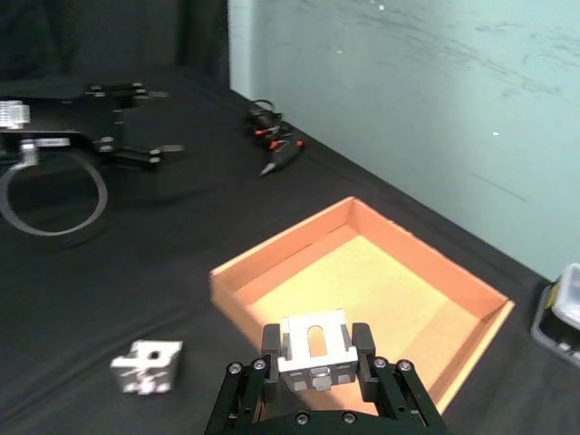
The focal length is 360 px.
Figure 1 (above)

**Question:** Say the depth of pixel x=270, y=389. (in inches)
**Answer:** ~5 in

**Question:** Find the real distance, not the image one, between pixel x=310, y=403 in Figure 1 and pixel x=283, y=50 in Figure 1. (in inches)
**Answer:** ~36 in

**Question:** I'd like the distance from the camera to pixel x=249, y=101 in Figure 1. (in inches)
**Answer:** ~27 in

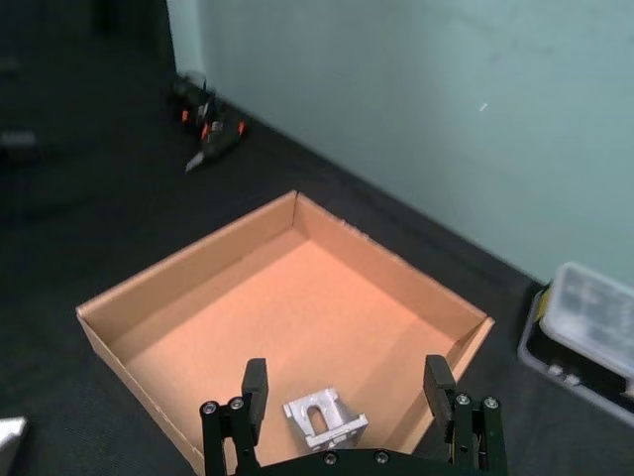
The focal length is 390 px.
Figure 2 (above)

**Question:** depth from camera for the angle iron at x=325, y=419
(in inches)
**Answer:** ~10 in

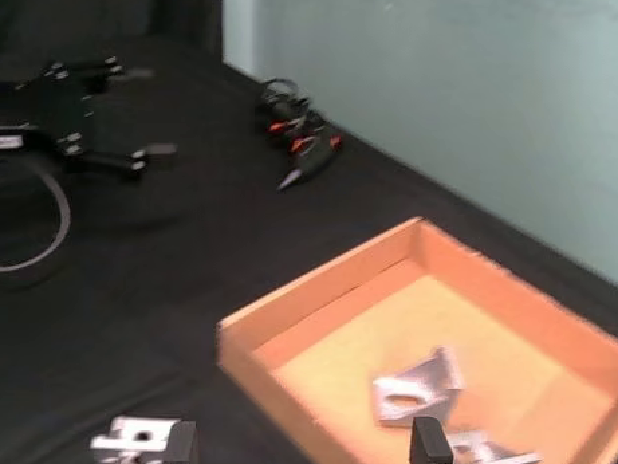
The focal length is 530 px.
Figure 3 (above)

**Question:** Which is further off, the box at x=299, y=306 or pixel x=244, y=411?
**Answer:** the box at x=299, y=306

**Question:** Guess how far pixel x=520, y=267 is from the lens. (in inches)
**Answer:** ~19 in

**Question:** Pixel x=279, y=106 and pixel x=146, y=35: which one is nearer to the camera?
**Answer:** pixel x=279, y=106

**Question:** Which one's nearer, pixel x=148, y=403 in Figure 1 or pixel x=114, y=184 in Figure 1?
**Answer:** pixel x=148, y=403 in Figure 1

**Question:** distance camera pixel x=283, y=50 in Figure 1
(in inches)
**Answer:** ~38 in

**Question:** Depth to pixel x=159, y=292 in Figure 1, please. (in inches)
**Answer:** ~13 in

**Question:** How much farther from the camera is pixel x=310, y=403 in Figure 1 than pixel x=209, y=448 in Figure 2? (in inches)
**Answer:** 6 in

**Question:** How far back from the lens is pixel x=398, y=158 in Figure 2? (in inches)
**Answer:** ~29 in

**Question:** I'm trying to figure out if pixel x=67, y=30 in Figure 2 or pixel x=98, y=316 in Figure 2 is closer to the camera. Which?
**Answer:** pixel x=98, y=316 in Figure 2

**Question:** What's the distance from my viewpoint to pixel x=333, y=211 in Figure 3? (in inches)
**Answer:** ~20 in

